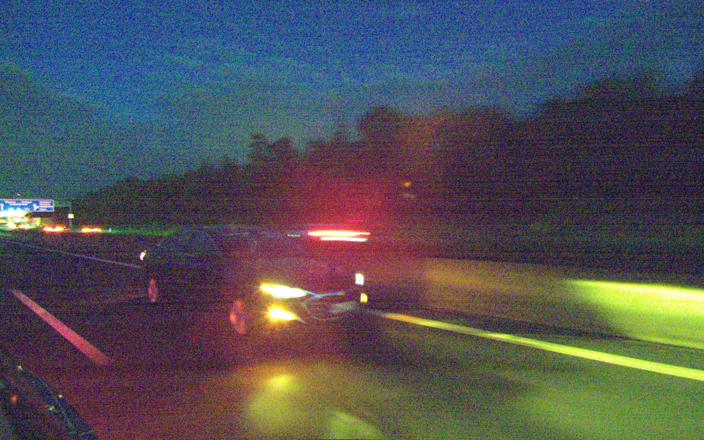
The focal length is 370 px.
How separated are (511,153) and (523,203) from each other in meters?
3.95

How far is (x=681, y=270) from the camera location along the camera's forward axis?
4899mm

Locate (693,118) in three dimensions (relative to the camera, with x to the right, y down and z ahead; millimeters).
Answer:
(25356, -7083, 26744)

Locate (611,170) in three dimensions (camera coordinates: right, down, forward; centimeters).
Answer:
(1701, -299, 2352)

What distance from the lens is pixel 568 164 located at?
25.2 meters

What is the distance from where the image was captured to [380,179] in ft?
125

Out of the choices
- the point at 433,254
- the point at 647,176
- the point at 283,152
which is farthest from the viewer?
the point at 283,152

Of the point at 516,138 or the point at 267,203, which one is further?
the point at 267,203

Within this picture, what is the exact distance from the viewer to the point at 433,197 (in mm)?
31948

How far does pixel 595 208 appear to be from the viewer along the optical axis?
24.3m

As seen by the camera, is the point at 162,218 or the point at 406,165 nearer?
the point at 406,165

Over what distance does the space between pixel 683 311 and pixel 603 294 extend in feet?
2.67

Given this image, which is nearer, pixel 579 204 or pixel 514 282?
pixel 514 282

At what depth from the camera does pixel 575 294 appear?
526 centimetres

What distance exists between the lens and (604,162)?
2382 cm

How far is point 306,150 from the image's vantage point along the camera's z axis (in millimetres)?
52352

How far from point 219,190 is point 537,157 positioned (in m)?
46.3

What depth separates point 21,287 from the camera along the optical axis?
9.10m

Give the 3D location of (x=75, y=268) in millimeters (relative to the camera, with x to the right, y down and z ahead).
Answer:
(-9928, 1767, 13394)

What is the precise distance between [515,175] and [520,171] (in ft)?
1.87

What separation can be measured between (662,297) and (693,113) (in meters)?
25.6

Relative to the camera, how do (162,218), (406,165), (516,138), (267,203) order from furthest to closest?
(162,218)
(267,203)
(406,165)
(516,138)

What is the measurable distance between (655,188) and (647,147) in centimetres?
262
